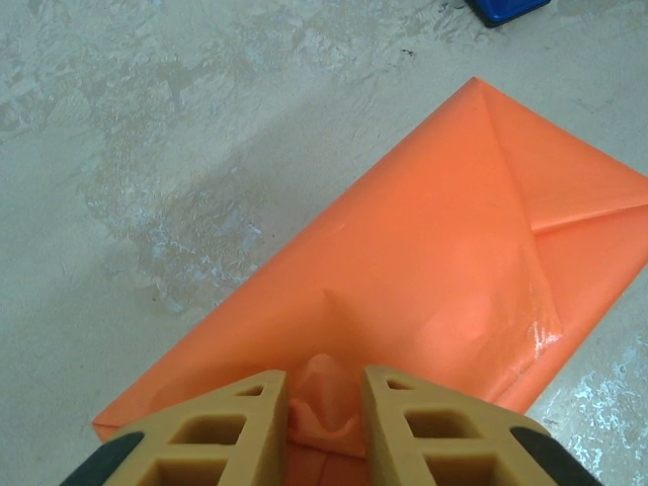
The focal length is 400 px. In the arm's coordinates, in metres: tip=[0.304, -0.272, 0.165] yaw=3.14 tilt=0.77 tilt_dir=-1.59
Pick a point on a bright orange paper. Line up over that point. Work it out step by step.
Bright orange paper: at (464, 267)
Spot straight below the gripper: (323, 384)
Error right in the picture ≈ 0.034 m
Error up in the picture ≈ 0.027 m
Picture right, in the arm's axes = (cos(yaw), sin(yaw)) = (cos(3.14), sin(3.14)) = (-1.000, 0.002)
Picture up, in the arm's axes = (-sin(yaw), cos(yaw)) = (-0.002, -1.000)
Move = error right × picture right + error up × picture up = 0.034 × (-1.000, 0.002) + 0.027 × (-0.002, -1.000) = (-0.034, -0.027) m
Target = tip + move = (0.304, -0.272) + (-0.034, -0.027) = (0.270, -0.299) m
Distance to move = √((-0.034)² + (-0.027)²) = 0.043 m
Already lined up (within 0.02 m)? 0.043 ≥ 0.02, so no
